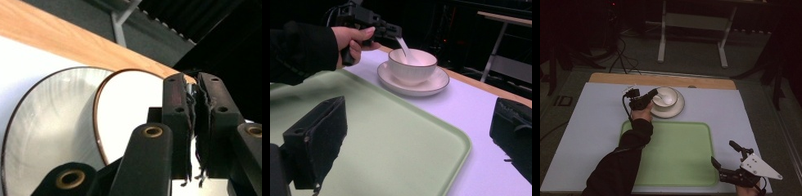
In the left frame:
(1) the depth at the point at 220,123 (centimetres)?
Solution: 7.4 cm, roughly.
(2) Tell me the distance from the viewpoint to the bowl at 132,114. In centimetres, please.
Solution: 17.4 cm or so.
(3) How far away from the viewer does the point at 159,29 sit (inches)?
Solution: It's 91.5 in away.
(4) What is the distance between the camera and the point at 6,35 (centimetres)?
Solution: The point at 6,35 sits about 25.4 cm away.
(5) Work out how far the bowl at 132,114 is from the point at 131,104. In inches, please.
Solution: Roughly 0.3 in.
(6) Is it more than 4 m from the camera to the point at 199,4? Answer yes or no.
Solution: no
